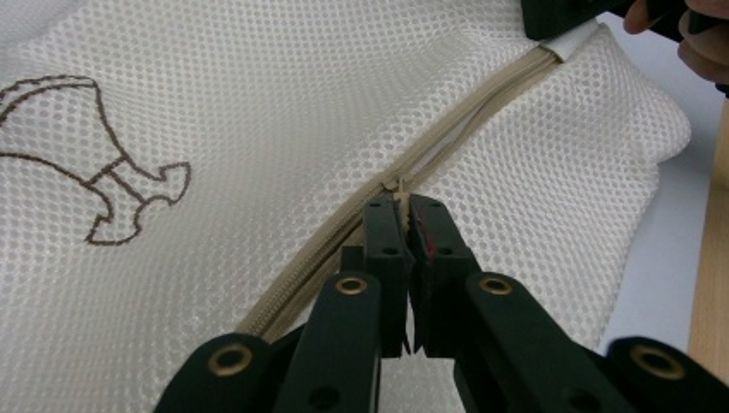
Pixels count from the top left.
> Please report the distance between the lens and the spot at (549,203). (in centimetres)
15.2
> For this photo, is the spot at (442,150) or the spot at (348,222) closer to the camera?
spot at (348,222)
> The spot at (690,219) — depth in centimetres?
22.9
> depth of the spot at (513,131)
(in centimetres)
15.7
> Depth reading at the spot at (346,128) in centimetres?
15.0
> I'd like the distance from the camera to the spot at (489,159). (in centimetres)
14.3
